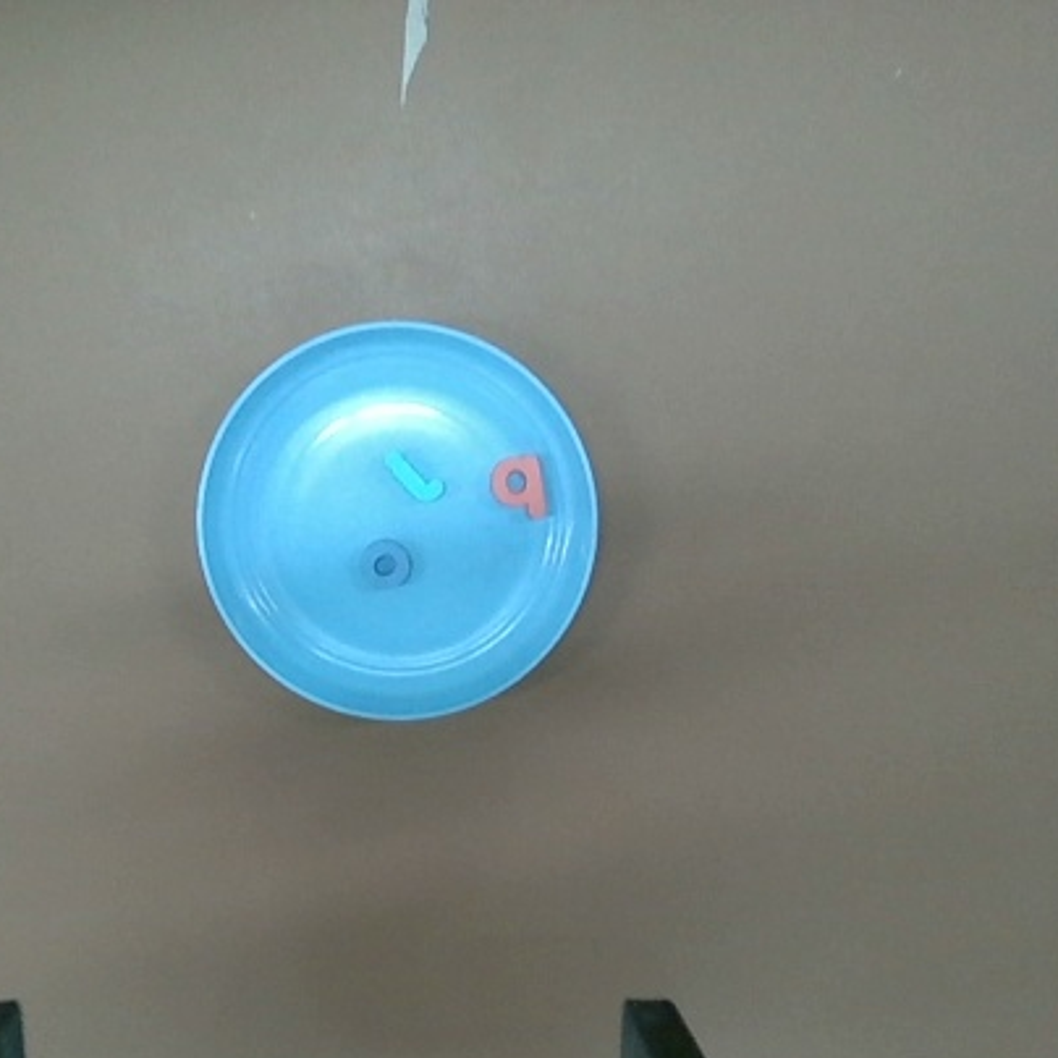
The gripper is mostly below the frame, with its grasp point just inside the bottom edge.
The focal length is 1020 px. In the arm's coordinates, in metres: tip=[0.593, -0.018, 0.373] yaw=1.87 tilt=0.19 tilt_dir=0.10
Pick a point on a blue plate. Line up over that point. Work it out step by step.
Blue plate: at (396, 509)
Where the gripper would land: (396, 562)
Offset right in the picture ≈ 0.000 m
Offset up in the picture ≈ 0.027 m
Picture right, in the arm's axes = (cos(yaw), sin(yaw)) = (cos(1.87), sin(1.87)) = (-0.295, 0.956)
Picture up, in the arm's axes = (-sin(yaw), cos(yaw)) = (-0.956, -0.295)
Move = offset right × picture right + offset up × picture up = 0.000 × (-0.295, 0.956) + 0.027 × (-0.956, -0.295) = (-0.026, -0.008) m
Goal = tip + move = (0.593, -0.018) + (-0.026, -0.008) = (0.567, -0.026) m
Length of the move = √((-0.026)² + (-0.008)²) = 0.027 m
Lined up already (within 0.02 m)? 0.027 ≥ 0.02, so no
